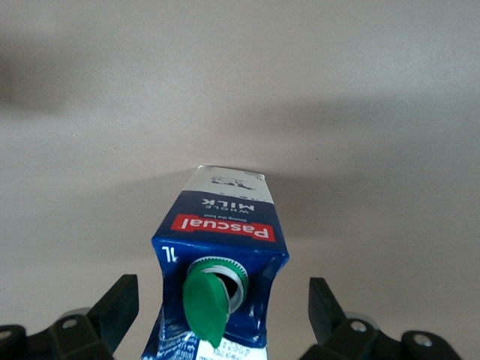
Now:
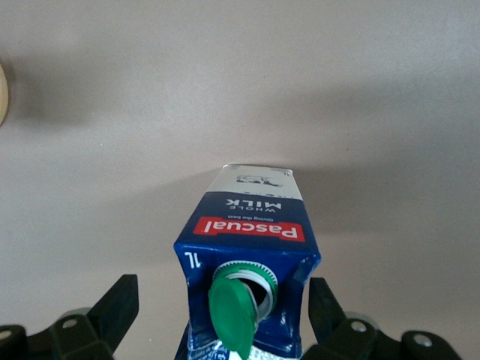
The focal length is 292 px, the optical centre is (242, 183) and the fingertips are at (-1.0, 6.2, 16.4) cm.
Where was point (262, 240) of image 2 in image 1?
[236, 238]
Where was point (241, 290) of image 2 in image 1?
[215, 283]
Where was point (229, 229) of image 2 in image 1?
[205, 227]
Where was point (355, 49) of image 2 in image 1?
[330, 67]
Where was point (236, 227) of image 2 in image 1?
[212, 225]
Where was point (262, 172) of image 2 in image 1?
[236, 175]
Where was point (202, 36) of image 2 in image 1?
[186, 38]
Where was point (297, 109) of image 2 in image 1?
[273, 117]
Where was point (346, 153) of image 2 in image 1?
[315, 162]
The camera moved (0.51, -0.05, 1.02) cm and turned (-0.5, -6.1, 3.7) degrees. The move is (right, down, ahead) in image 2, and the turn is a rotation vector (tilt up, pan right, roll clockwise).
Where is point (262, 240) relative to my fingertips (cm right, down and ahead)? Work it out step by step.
In image 1: (236, 238)
Lens distortion: small
Corrected for the turn = (236, 238) rotated by (0.5, 6.1, -3.7) degrees = (271, 235)
Shift in x = 271 - 262 = 9 px, too small to triangulate
Estimated depth ~ 14.7 cm
Right of the camera = (x - centre x) * depth / focal length = (262 - 242) * 14.7 / 292 = 1.0 cm
Down from the camera = (y - centre y) * depth / focal length = (240 - 183) * 14.7 / 292 = 2.9 cm
Offset = (right, down, depth) - fingertips = (1.0, 2.9, 14.7) - (-1.0, 6.2, 16.4) = (2.0, -3.3, -1.7) cm
Between the fingers? no
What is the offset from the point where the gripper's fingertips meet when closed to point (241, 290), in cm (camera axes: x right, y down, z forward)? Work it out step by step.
In image 1: (215, 283)
Lens distortion: small
Corrected for the turn = (215, 283) rotated by (0.5, 6.1, -3.7) degrees = (253, 280)
Shift in x = 253 - 241 = 12 px
Pixels from centre = 253 - 242 = 11 px
Depth = (focal length * move right - pixels from centre * move ahead) / shift = (292 * 0.51 - 11 * 1.02) / 12 = (148.92 - 11.22) / 12 = 137.7 / 12 = 11.5 cm
Right of the camera = (x - centre x) * depth / focal length = (241 - 242) * 11.5 / 292 = 0.0 cm
Down from the camera = (y - centre y) * depth / focal length = (290 - 183) * 11.5 / 292 = 4.2 cm
Offset = (right, down, depth) - fingertips = (0.0, 4.2, 11.5) - (-1.0, 6.2, 16.4) = (1.0, -2.0, -4.9) cm
Between the fingers? no
